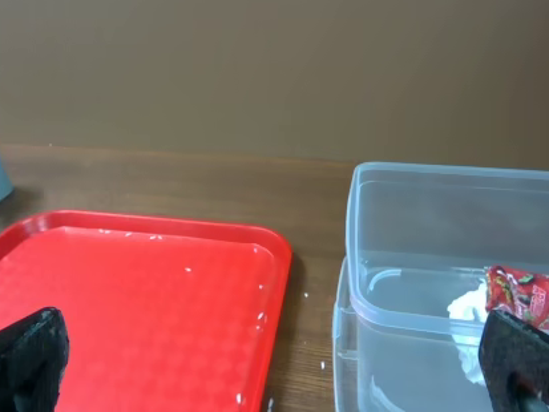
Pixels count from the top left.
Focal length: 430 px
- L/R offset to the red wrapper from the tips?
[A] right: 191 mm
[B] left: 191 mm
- [A] right: 191 mm
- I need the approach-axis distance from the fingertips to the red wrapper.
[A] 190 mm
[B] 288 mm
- [A] 190 mm
